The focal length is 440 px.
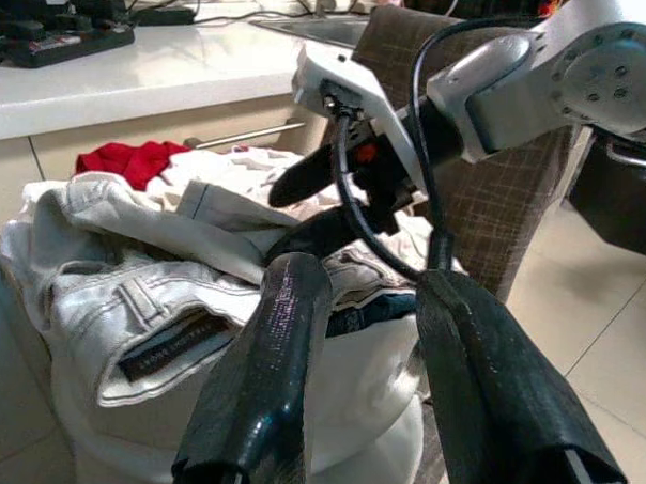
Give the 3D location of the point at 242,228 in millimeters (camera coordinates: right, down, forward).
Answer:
(-50, -9, 272)

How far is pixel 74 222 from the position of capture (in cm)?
25.5

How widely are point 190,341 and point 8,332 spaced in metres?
0.192

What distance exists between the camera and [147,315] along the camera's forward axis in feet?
0.708

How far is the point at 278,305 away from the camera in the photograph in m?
0.077

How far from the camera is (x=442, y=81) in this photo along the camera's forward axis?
0.815ft

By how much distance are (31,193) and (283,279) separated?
11.63 inches

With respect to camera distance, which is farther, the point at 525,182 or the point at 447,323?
the point at 525,182

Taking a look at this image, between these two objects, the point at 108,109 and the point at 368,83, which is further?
the point at 108,109

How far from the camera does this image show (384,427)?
0.352 metres

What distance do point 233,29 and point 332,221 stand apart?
79.0cm

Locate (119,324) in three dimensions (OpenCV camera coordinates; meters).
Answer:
(-0.100, 0.040, 0.214)

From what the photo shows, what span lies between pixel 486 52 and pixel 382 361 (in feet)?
0.681

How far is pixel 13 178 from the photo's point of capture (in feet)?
1.754

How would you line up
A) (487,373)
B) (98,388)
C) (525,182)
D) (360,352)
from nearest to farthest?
(487,373), (98,388), (360,352), (525,182)

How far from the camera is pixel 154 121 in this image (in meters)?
0.613

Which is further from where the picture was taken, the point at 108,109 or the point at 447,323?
the point at 108,109

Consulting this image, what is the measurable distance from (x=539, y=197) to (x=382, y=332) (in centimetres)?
34.0

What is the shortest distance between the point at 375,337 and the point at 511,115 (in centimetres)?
15.9

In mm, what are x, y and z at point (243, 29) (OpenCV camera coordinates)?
(-165, -442, 894)

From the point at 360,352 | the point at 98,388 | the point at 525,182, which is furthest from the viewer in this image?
the point at 525,182

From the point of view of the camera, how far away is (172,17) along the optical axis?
36.30 inches

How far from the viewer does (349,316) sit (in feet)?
0.896
